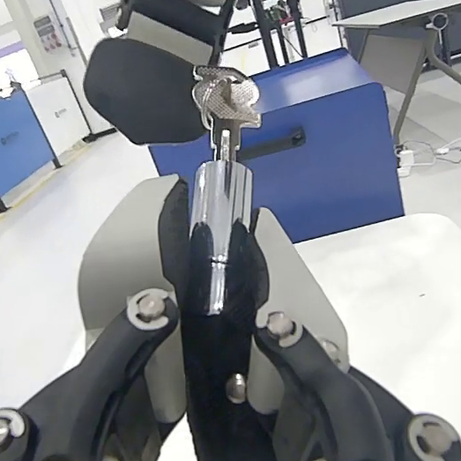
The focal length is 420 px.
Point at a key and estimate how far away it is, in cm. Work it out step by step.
Pixel: (230, 108)
Edge pixels: (202, 118), (257, 99)
Apparent size = sqrt((257 - 202)^2 + (118 - 99)^2) = 58 px
True size ≈ 2.0 cm
Depth = focal length * true size / apparent size = 420 * 2.0 / 58 = 14.5 cm
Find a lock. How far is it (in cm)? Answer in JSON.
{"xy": [219, 204], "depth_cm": 12.8}
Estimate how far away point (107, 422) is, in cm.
7.2
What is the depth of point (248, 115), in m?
0.145
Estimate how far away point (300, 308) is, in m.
0.095
